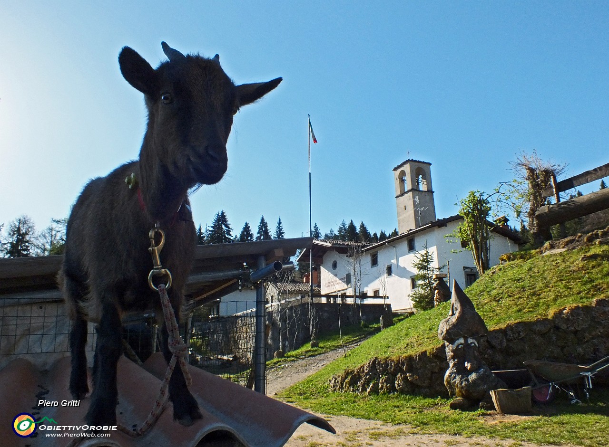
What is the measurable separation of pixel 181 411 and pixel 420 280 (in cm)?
2658

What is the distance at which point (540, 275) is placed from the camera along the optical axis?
13.7 m

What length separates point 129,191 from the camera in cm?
291

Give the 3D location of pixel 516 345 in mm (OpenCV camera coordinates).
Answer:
(5300, 3046, 10391)

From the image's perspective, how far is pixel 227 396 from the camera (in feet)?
9.85

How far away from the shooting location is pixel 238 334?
5680 mm

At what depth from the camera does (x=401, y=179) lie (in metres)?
43.2

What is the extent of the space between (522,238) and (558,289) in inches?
879

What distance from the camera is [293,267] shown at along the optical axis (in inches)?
225

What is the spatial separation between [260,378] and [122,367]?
1.63m

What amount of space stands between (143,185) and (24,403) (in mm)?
1780

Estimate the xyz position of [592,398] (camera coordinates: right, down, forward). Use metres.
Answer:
(6.05, 3.68, 8.74)

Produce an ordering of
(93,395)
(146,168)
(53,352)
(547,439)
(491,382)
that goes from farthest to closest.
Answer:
(491,382) > (547,439) > (53,352) > (146,168) > (93,395)

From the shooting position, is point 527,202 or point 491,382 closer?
point 491,382

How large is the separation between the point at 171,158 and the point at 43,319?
374 centimetres

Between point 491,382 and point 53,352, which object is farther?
point 491,382

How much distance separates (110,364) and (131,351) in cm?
245

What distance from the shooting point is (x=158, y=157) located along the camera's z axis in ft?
8.60

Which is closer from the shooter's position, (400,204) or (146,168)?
(146,168)

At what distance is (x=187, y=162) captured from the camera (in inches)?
93.4

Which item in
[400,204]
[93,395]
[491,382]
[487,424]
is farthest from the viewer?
[400,204]

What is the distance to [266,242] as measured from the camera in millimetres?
5320

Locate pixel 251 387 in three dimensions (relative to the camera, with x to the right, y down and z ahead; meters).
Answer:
(-0.64, 1.97, 4.98)
